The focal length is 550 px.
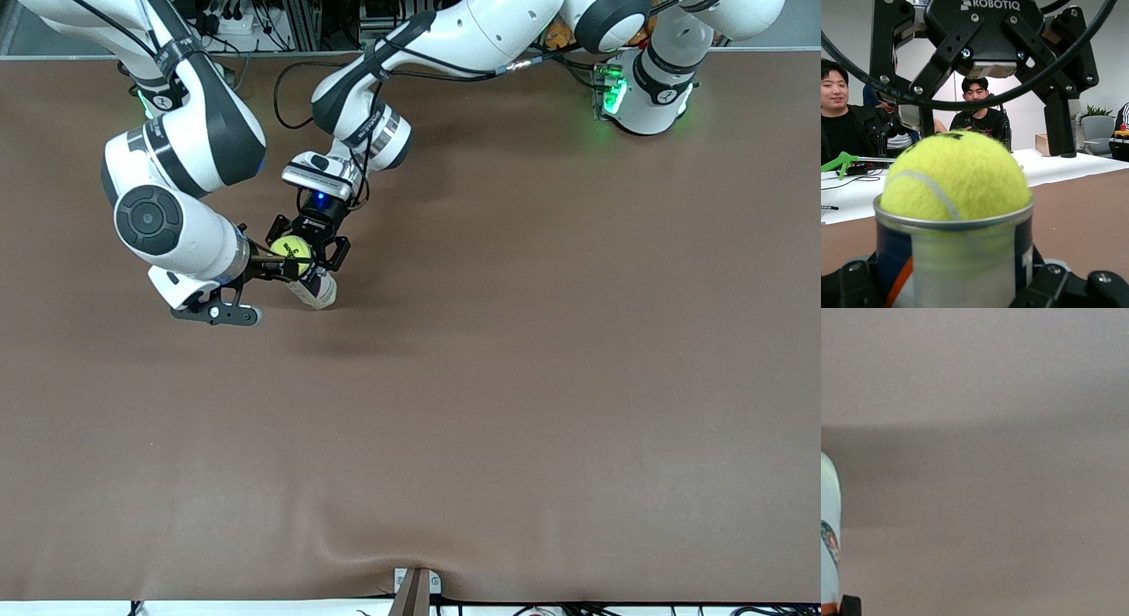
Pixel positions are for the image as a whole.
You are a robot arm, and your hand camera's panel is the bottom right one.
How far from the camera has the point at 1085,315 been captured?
333 millimetres

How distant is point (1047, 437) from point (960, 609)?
14.3cm

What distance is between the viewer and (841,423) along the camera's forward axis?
33.4 centimetres

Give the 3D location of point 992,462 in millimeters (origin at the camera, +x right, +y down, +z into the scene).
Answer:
(10, 0, 363)

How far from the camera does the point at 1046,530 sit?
39.1 cm

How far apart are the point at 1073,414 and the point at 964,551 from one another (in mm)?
118

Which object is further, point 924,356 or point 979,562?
point 979,562

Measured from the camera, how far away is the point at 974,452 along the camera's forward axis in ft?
1.173

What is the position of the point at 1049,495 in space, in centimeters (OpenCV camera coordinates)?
(4.7, 2.1, 37.9)

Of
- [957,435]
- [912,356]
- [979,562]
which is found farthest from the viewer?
[979,562]

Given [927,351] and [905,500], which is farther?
[905,500]

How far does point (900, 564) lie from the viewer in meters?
0.384

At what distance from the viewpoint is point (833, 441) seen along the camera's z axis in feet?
1.109

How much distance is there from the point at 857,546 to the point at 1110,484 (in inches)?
6.85

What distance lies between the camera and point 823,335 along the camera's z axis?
311mm

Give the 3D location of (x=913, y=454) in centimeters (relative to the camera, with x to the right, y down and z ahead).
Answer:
(-4.0, -0.5, 35.1)

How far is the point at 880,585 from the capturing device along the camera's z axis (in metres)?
0.389

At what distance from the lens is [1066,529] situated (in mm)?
393

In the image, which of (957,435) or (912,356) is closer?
(912,356)

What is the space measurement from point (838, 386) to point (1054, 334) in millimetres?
133

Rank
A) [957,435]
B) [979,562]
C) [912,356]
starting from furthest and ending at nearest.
[979,562], [957,435], [912,356]

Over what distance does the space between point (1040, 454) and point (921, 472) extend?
0.253 feet

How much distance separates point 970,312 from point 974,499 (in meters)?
0.123
